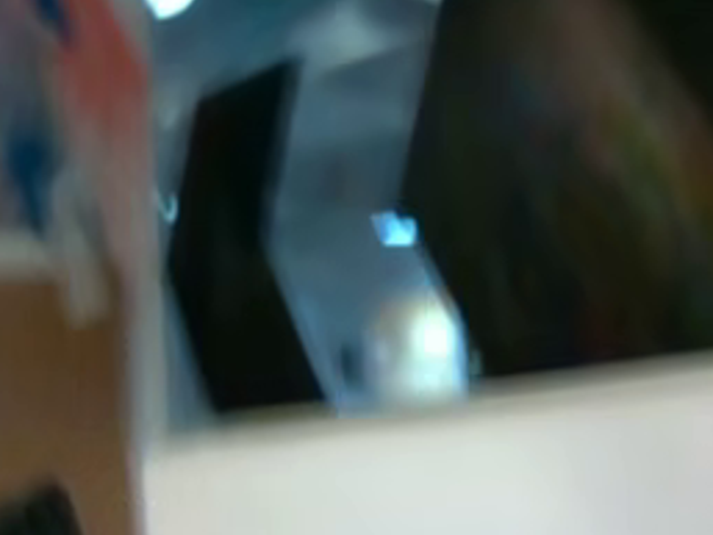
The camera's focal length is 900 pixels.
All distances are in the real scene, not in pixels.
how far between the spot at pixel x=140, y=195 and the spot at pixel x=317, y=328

about 27.5 cm

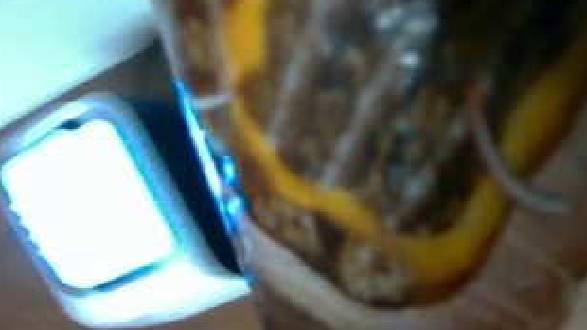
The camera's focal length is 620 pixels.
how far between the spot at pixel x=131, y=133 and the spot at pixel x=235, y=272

about 8.8 cm

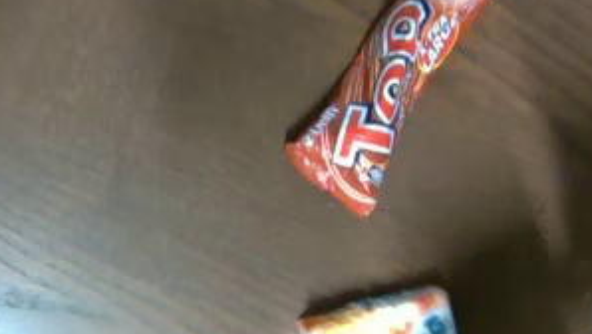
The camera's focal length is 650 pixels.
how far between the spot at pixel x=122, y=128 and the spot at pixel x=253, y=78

about 7.4 cm

